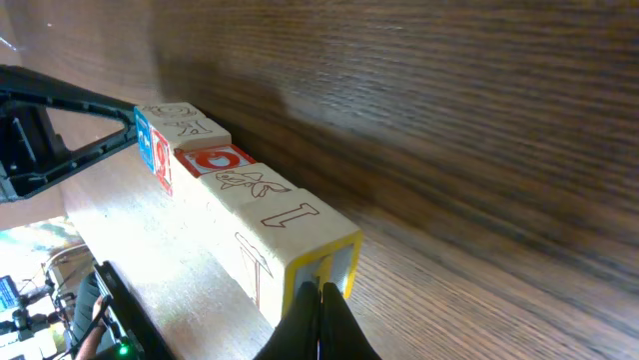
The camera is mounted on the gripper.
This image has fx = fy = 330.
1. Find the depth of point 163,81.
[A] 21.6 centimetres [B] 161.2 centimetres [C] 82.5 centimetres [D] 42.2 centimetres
A
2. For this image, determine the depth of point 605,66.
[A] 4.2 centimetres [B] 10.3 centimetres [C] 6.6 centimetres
C
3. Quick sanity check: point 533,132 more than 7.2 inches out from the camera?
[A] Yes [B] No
B
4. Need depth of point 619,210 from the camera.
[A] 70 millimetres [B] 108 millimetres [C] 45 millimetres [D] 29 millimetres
A
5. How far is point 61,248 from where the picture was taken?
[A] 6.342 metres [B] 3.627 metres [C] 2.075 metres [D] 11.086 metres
C
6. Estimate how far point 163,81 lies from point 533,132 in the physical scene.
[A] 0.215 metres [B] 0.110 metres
A
